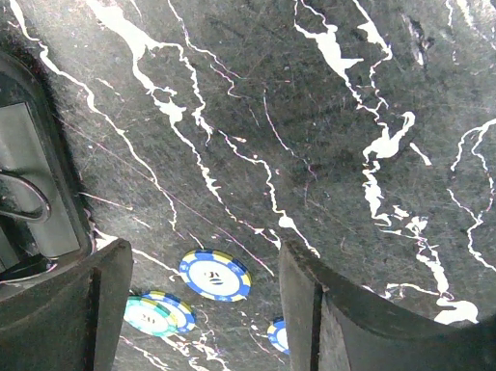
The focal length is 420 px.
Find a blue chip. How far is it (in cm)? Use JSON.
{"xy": [216, 277], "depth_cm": 22.3}
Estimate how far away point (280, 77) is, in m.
0.143
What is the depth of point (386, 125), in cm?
14.3
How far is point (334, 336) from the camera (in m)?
0.077
